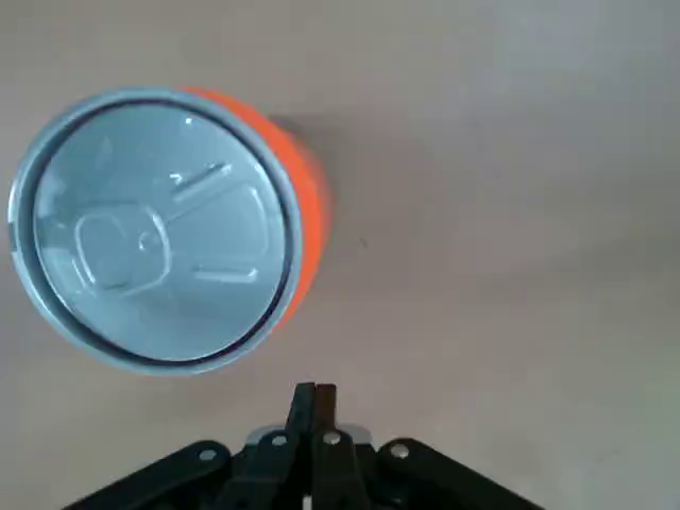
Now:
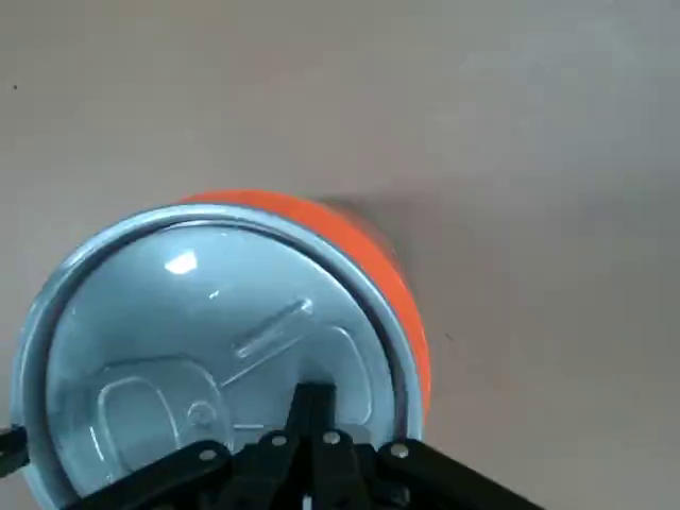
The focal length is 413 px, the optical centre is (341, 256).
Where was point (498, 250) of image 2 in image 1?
[411, 168]
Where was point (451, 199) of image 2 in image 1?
[375, 122]
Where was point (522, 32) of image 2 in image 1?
out of view
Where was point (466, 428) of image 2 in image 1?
[376, 313]
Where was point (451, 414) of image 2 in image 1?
[364, 301]
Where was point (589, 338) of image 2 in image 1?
[475, 244]
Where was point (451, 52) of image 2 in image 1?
out of view
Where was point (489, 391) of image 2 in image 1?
[395, 283]
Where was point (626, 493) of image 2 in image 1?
[491, 364]
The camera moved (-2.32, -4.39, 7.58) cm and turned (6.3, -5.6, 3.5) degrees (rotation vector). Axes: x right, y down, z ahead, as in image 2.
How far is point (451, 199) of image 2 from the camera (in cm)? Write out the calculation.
In image 1: (375, 122)
Lens distortion: small
Corrected for the turn = (375, 122) rotated by (-6.3, 5.6, -3.5) degrees = (408, 166)
Parallax in x = 408 - 451 = -43 px
Pixels from centre = 408 - 341 = 67 px
Depth = (focal length × move right - pixels from centre × move ahead) / parallax = (413 × (-2.32) - 67 × 7.58) / (-43) = (-958.16 - 507.86) / (-43) = -1466.02 / (-43) = 34.1 cm
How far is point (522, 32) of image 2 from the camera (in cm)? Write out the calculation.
In image 1: out of view, so can't triangulate
Depth ≈ 32.4 cm
